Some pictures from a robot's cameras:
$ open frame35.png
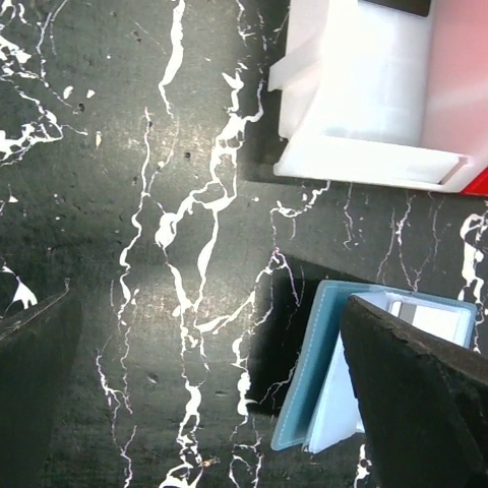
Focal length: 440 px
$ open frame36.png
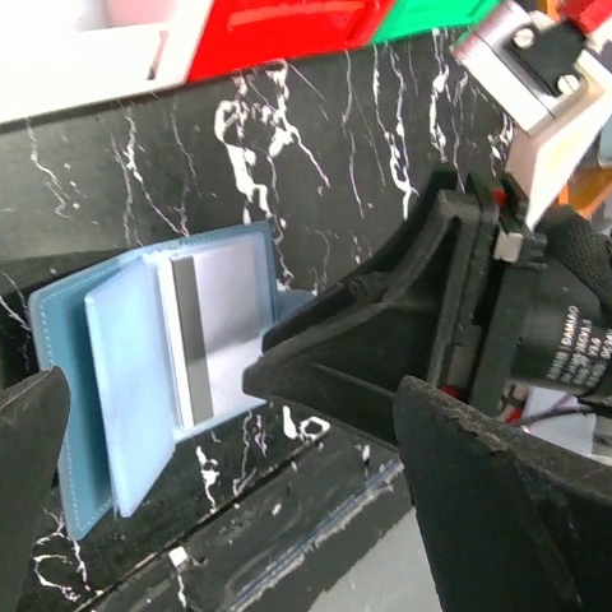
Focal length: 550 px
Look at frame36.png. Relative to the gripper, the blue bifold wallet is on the left.
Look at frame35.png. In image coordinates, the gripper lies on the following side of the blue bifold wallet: left.
